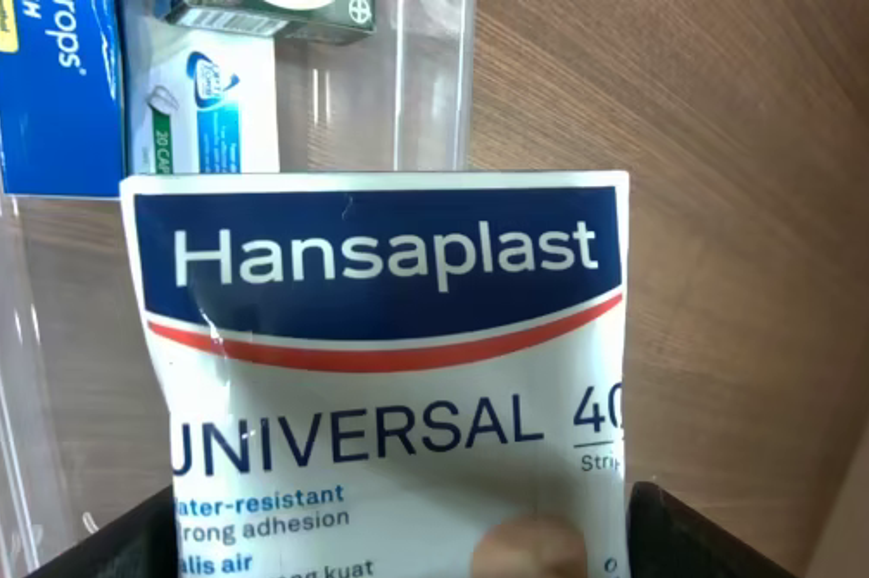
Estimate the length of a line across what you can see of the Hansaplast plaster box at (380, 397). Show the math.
Physical span ≈ 6.2 cm
Edge pixels: (166, 399), (622, 395)
Span in the image = sqrt((622 - 166)^2 + (399 - 395)^2) = 456 px
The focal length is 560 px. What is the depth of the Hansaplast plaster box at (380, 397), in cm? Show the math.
Depth = focal length * physical span / span in the image = 560 * 6.2 / 456 = 7.6 cm
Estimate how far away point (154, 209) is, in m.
0.068
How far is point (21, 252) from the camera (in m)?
0.201
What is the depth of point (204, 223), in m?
0.069
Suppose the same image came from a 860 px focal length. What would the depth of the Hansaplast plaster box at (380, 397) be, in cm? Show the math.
Depth = focal length * physical span / span in the image = 860 * 6.2 / 456 = 11.7 cm
